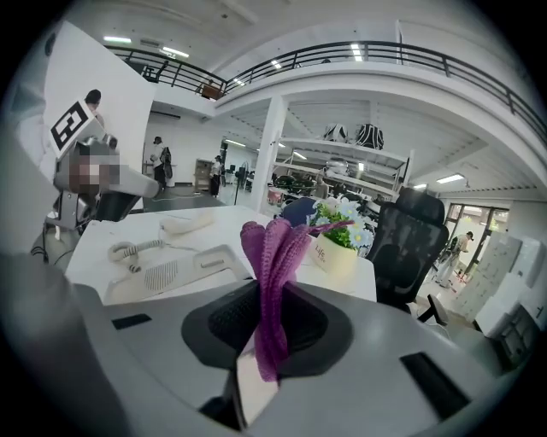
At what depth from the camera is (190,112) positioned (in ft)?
9.331

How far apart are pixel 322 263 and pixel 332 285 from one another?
0.063 m

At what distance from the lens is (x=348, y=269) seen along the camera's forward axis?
28.8 cm

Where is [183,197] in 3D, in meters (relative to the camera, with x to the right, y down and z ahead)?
(-2.349, -0.509, 3.045)

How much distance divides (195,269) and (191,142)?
17.242ft

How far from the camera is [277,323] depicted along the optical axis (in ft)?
0.269

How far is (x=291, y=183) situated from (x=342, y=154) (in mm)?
965

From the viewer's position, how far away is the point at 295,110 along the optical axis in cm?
254.7

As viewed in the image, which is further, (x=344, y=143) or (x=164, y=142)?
(x=164, y=142)

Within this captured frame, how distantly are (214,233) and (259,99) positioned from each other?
2872 millimetres

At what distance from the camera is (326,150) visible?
75.49 inches

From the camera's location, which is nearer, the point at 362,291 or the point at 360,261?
the point at 362,291

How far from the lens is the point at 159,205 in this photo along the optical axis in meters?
2.227

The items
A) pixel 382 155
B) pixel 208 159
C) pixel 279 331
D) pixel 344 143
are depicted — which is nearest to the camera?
pixel 279 331

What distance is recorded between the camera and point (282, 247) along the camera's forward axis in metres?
0.100

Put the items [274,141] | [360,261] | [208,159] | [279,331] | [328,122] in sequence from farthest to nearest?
[208,159]
[328,122]
[274,141]
[360,261]
[279,331]

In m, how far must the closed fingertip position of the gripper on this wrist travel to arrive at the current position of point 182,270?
0.125

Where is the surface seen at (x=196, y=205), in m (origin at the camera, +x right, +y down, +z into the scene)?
(-1.748, -0.265, 2.752)

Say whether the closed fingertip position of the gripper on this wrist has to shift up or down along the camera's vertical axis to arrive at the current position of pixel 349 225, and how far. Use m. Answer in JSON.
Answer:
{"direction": "up", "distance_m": 0.035}

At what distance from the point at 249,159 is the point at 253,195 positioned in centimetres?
358.6

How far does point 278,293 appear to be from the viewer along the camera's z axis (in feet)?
0.288

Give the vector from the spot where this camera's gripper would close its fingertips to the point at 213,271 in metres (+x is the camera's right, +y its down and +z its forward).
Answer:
(-0.070, 0.020, 0.049)

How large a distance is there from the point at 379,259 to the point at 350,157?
5.797 feet

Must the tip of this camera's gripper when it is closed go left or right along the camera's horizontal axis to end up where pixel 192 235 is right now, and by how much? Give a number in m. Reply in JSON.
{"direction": "left", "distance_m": 0.216}

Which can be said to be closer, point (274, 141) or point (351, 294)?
point (351, 294)

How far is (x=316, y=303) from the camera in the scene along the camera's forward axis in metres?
0.065

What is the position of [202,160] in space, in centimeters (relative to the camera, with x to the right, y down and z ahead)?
(-257.4, -213.5, 430.9)
